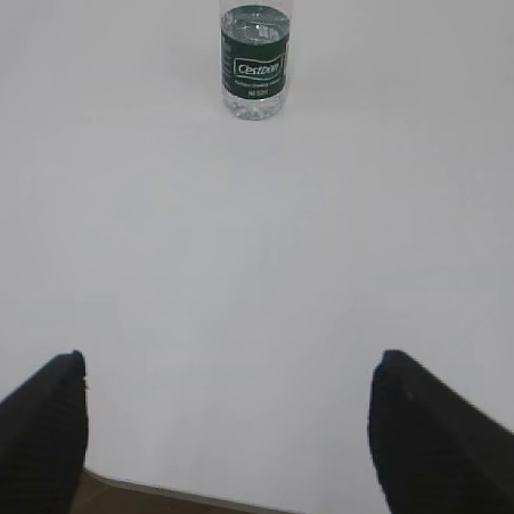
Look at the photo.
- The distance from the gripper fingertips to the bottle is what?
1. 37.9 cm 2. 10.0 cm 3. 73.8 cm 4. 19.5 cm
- 1
